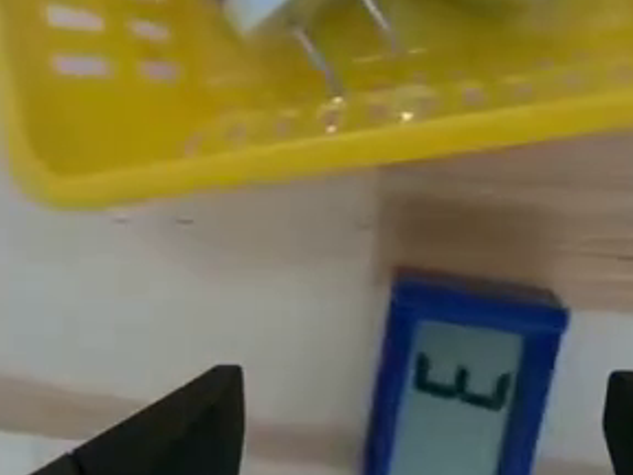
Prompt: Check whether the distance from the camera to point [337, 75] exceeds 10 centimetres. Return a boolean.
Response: true

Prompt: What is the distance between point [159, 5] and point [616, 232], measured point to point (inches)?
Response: 4.1 inches

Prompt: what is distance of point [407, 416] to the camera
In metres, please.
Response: 0.153 metres

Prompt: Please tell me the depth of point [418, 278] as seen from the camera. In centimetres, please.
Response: 15.5 centimetres

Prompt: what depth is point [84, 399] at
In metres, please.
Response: 0.170 metres

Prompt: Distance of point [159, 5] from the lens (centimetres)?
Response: 13.9 centimetres

